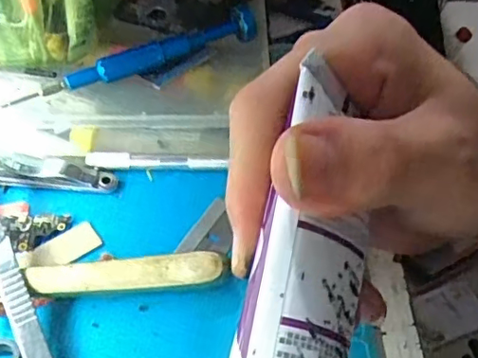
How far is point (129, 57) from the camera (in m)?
0.251
